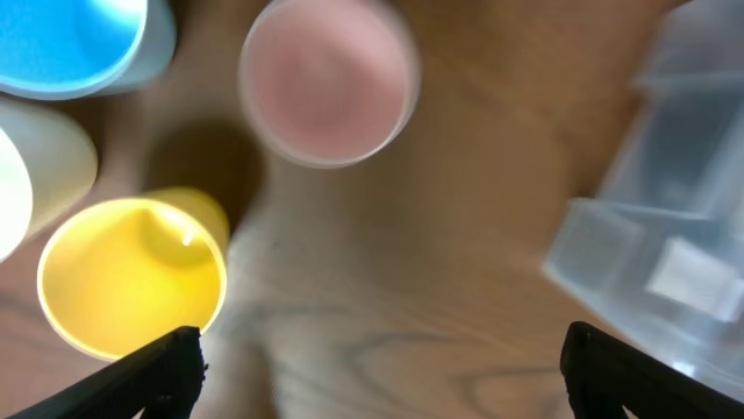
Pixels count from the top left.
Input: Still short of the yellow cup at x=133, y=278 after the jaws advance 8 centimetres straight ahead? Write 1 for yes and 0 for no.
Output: 1
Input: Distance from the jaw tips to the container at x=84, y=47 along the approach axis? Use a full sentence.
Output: For the fingertips to be even with the container at x=84, y=47, the arm must advance 16.4 centimetres.
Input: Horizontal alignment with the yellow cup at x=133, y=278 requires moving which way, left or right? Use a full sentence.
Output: Aligning the TCP with the yellow cup at x=133, y=278 requires a shift to the left.
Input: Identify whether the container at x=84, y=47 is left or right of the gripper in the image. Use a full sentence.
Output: Compared with the jaws, the container at x=84, y=47 is off to the left.
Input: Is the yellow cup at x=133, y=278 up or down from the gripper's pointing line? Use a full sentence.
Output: In the gripper frame, pointing straight at the yellow cup at x=133, y=278 requires the gripper to move down.
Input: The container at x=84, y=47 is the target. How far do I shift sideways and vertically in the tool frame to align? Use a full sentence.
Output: In the gripper's frame, pointing the fingers straight at the container at x=84, y=47 calls for a shift of 16.8 centimetres left and 6.2 centimetres up.
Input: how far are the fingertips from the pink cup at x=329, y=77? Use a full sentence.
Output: From the fingertips, the distance to the pink cup at x=329, y=77 comes to 19.9 centimetres.
